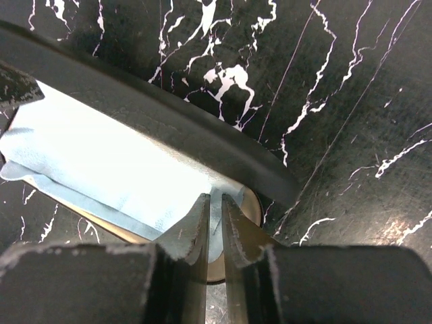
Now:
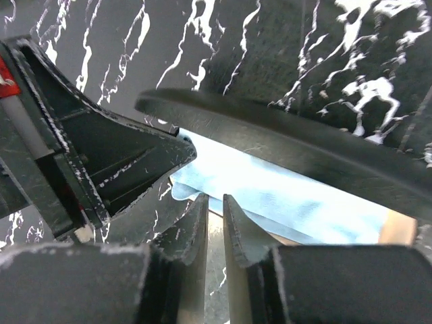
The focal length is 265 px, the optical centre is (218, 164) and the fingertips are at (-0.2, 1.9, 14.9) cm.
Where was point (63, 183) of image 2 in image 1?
out of view
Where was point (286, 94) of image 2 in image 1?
[148, 82]
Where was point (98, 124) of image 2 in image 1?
out of view
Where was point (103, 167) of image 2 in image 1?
out of view
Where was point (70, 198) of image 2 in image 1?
out of view
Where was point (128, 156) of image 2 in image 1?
out of view
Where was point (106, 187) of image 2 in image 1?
out of view
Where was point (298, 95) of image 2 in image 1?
[160, 83]
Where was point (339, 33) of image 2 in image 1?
[196, 15]
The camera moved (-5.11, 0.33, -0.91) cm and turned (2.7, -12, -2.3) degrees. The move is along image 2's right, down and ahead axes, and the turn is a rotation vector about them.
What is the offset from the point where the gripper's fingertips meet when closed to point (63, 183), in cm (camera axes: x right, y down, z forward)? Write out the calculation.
In image 1: out of view, so can't triangulate
Depth ~ 12.9 cm
Right of the camera ~ -7.7 cm
Down from the camera ~ 0.9 cm
Offset = (right, down, depth) - fingertips = (-7.7, 0.9, 12.9) - (-0.2, 1.9, 14.9) = (-7.5, -1.0, -2.0) cm
Between the fingers? no
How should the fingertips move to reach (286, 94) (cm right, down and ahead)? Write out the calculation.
In image 1: (148, 82)
Lens distortion: small
Without the rotation = (148, 82) rotated by (-2.7, 12, 2.3) degrees = (208, 96)
Shift in x = 208 - 286 = -78 px
Pixels from centre = 208 - 218 = -10 px
Depth = (focal length * move right - pixels from centre * move ahead) / shift = (265 * (-5.11) - (-10) * (-0.91)) / (-78) = (-1354.15 - 9.1) / (-78) = -1363.25 / (-78) = 17.5 cm
Right of the camera = (x - centre x) * depth / focal length = (286 - 218) * 17.5 / 265 = 4.5 cm
Down from the camera = (y - centre y) * depth / focal length = (94 - 164) * 17.5 / 265 = -4.6 cm
Offset = (right, down, depth) - fingertips = (4.5, -4.6, 17.5) - (-0.2, 1.9, 14.9) = (4.7, -6.5, 2.6) cm
Between the fingers? no
